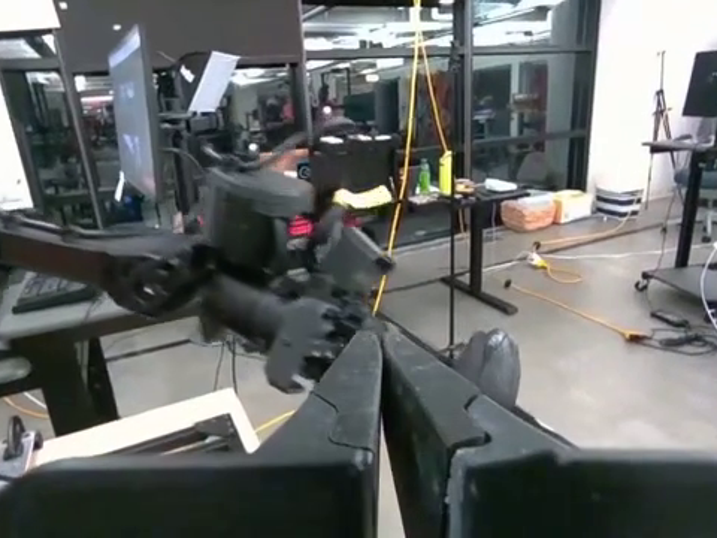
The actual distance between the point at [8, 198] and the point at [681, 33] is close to 5.60 meters.
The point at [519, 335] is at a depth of 2.80 meters.
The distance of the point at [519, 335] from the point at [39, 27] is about 3.35 meters.
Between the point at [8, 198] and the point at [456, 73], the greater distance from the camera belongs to the point at [456, 73].
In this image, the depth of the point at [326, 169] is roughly 2.25 meters.
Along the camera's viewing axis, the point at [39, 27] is 2.78 meters out.
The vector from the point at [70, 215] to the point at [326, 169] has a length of 1.99 meters.
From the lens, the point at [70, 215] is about 3.15 meters away.
